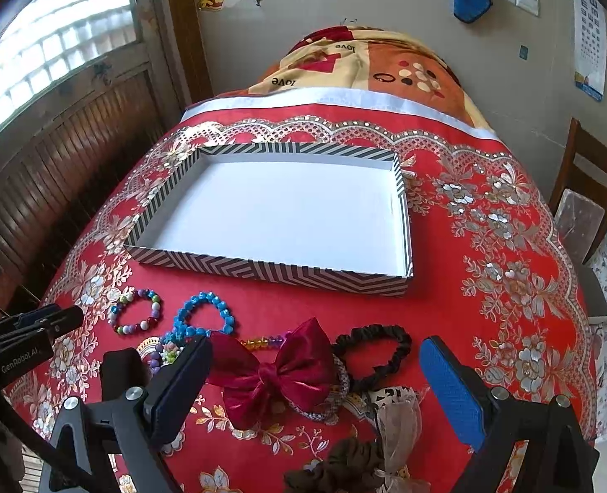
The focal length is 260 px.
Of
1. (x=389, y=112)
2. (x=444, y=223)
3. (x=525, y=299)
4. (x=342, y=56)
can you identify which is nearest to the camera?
(x=525, y=299)

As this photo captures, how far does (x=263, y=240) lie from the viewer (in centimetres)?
30.2

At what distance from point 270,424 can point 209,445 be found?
0.198 feet

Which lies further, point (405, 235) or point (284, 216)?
point (284, 216)

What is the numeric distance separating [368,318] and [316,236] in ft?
0.377

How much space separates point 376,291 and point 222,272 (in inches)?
6.24

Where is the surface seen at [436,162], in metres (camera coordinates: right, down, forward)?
(0.224, -0.147, 0.383)

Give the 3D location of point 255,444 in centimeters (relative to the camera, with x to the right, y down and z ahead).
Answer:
(-4.1, 16.0, 16.3)

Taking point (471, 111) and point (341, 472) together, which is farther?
point (471, 111)

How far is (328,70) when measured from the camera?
1.582ft

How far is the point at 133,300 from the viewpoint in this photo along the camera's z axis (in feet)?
0.856

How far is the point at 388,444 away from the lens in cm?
12.7

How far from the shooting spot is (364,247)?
0.928 ft

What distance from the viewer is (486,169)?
369 mm

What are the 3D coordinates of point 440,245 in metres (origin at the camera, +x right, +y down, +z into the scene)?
(0.165, -0.004, 0.281)

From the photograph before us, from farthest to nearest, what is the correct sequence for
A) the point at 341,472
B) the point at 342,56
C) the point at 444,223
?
the point at 342,56 → the point at 444,223 → the point at 341,472

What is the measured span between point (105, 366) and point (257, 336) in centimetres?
16.7

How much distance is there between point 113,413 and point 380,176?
0.396 metres

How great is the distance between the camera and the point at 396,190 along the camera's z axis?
32.5 cm

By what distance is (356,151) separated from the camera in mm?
369

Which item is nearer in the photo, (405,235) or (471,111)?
(405,235)

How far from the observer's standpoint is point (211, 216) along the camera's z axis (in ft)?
1.109
